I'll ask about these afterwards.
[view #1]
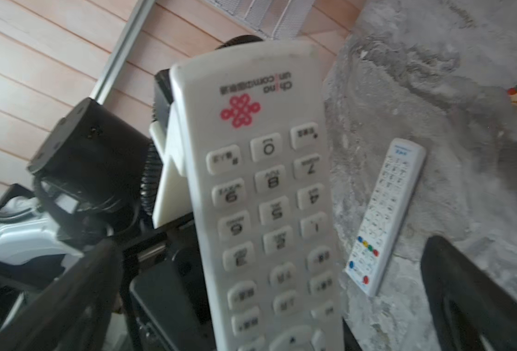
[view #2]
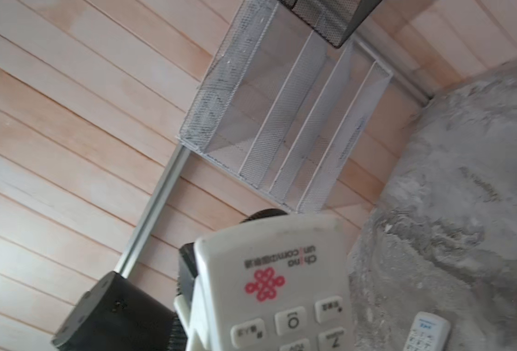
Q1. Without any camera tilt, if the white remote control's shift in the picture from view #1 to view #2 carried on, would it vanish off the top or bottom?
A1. bottom

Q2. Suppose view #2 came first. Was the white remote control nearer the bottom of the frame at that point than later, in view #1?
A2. yes

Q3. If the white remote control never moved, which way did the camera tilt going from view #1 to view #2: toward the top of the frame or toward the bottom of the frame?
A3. toward the top of the frame

